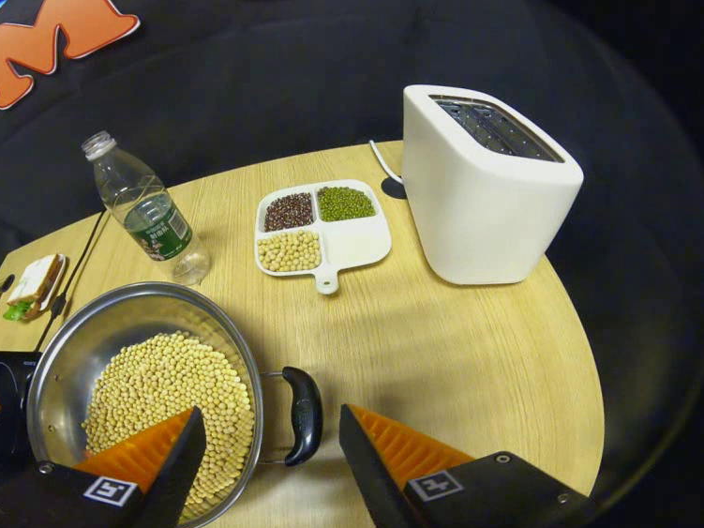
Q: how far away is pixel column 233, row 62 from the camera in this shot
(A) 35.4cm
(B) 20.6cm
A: (A)
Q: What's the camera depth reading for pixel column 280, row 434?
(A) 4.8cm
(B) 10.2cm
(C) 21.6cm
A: (C)
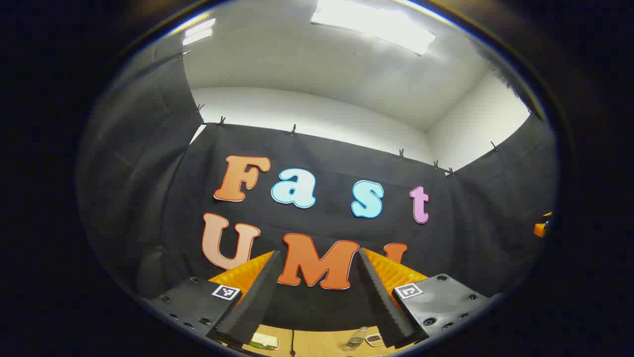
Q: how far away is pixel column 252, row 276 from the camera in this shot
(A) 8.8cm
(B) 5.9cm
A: (A)
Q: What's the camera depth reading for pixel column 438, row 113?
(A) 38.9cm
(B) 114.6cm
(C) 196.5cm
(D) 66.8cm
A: (C)
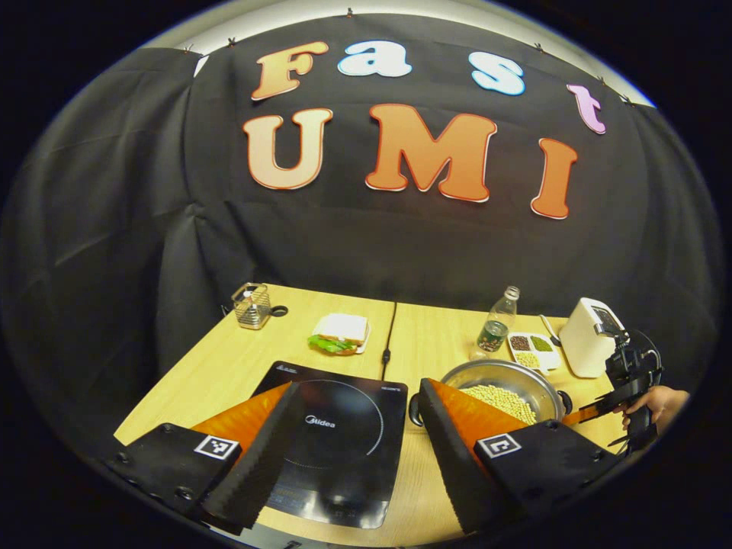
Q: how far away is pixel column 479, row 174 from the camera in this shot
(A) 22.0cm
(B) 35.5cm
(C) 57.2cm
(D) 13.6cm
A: (C)
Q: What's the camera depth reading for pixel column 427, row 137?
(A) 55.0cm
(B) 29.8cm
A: (A)
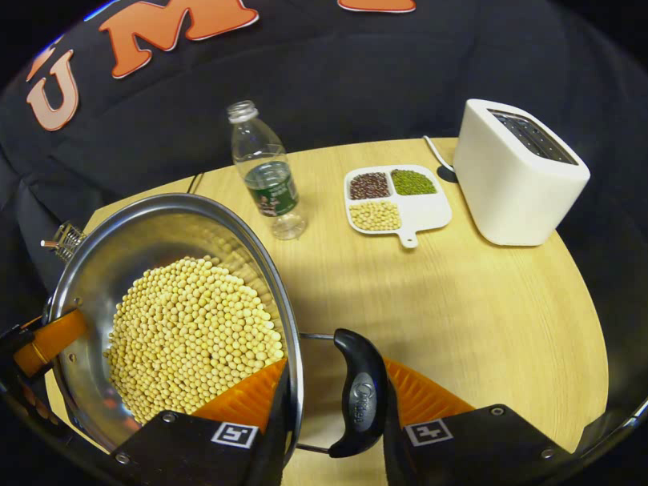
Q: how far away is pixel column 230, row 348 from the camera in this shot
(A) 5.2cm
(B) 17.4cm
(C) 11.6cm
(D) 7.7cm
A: (B)
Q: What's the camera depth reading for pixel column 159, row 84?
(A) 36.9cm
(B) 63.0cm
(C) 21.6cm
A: (A)
